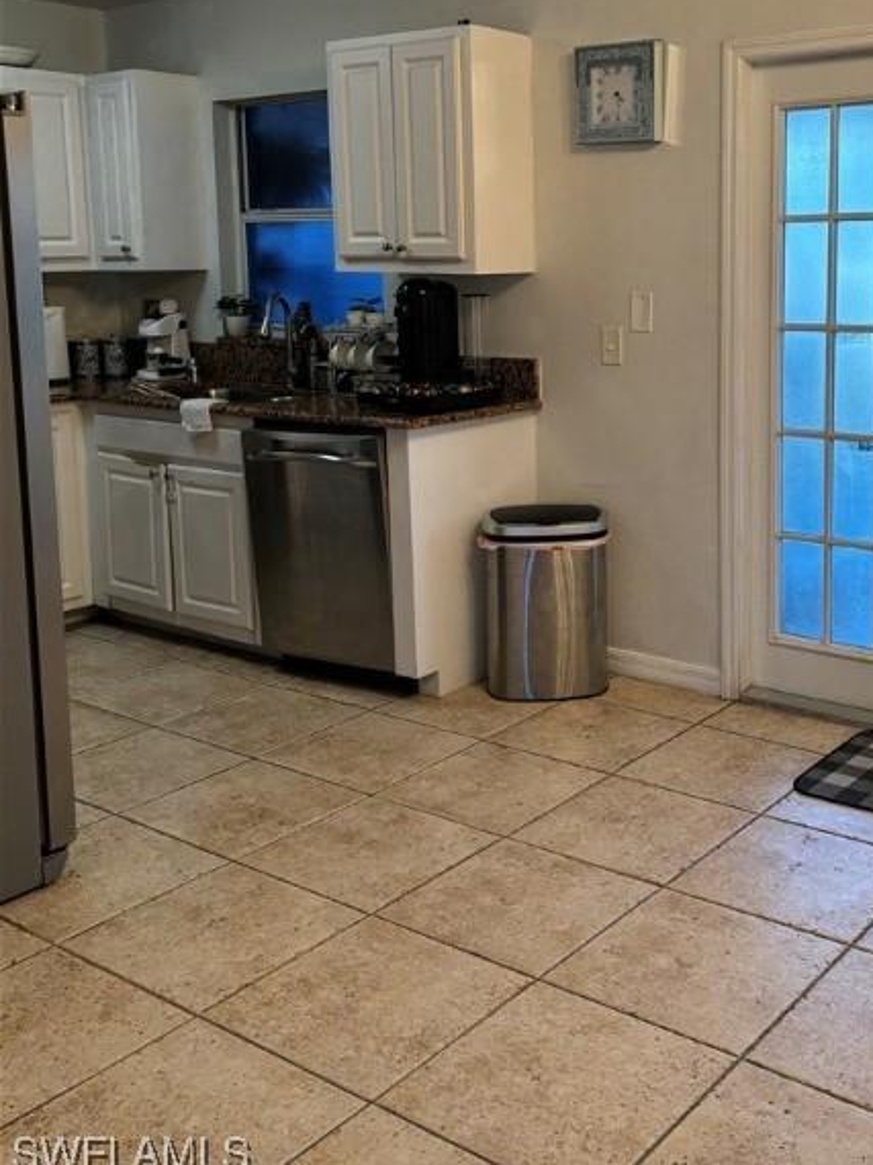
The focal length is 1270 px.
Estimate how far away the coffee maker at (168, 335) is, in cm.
525.4
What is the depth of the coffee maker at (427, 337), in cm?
427.0
